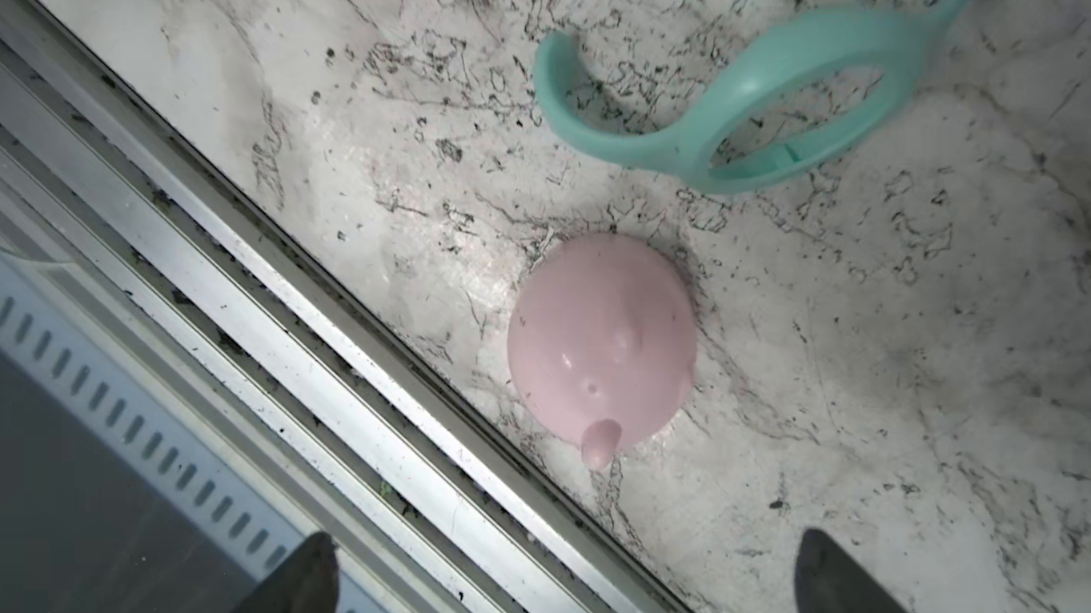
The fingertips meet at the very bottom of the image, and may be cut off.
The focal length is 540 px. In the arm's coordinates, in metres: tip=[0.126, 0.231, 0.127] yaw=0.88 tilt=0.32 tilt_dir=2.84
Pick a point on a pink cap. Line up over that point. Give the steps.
Pink cap: pixel (603, 347)
Spot straight below the gripper: (599, 403)
Error right in the picture ≈ 0.001 m
Error up in the picture ≈ 0.016 m
Picture right, in the arm's axes = (cos(yaw), sin(yaw)) = (cos(0.88), sin(0.88)) = (0.637, 0.771)
Picture up, in the arm's axes = (-sin(yaw), cos(yaw)) = (-0.771, 0.637)
Move = error right * picture right + error up * picture up = 0.001 * (0.637, 0.771) + 0.016 * (-0.771, 0.637) = (-0.012, 0.011) m
Goal = tip + move = (0.126, 0.231) + (-0.012, 0.011) = (0.114, 0.242) m
Distance to move = sqrt((-0.012)^2 + 0.011^2) = 0.016 m
Lined up already (within 0.02 m)? 0.016 < 0.02, so yes
